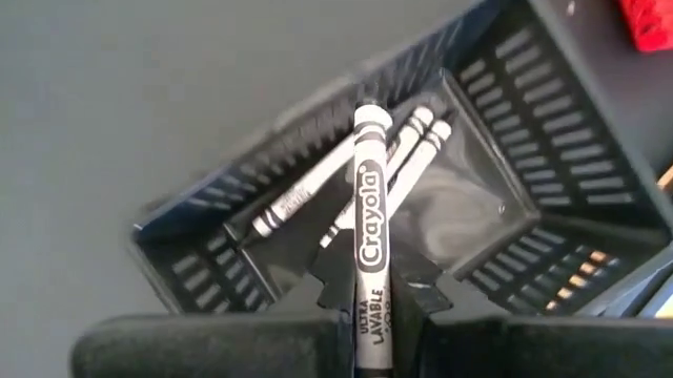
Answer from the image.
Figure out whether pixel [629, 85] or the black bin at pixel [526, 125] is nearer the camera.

The black bin at pixel [526, 125]

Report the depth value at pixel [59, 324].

16 cm

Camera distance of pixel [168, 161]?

16 cm

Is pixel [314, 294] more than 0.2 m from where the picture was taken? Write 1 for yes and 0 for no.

0

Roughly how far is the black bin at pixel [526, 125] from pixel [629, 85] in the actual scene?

8 cm

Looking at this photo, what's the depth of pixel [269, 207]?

16 cm

